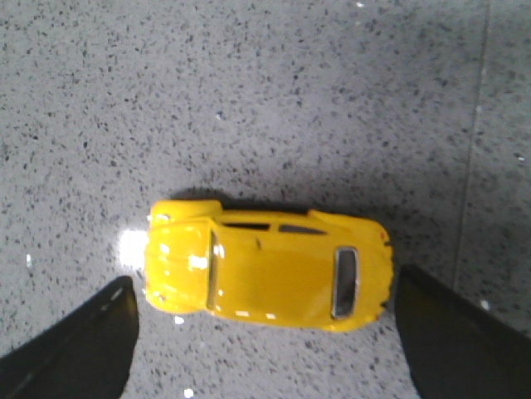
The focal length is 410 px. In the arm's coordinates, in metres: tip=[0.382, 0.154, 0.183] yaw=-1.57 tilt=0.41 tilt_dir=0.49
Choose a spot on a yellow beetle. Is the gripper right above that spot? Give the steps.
Yellow beetle: pixel (314, 269)
Going straight down, the gripper lands at: (290, 277)
Offset right in the image ~ 0.008 m
Offset up in the image ~ 0.003 m
Image right, in the arm's axes = (cos(yaw), sin(yaw)) = (cos(-1.57), sin(-1.57)) = (0.001, -1.000)
Image up, in the arm's axes = (-sin(yaw), cos(yaw)) = (1.000, 0.001)
Move = offset right * image right + offset up * image up = 0.008 * (0.001, -1.000) + 0.003 * (1.000, 0.001) = (0.003, -0.008) m
New position = tip + move = (0.382, 0.154) + (0.003, -0.008) = (0.385, 0.146) m
Length of the move = sqrt(0.003**2 + (-0.008)**2) = 0.009 m
Lined up (within 0.02 m)? 0.009 < 0.02, so yes
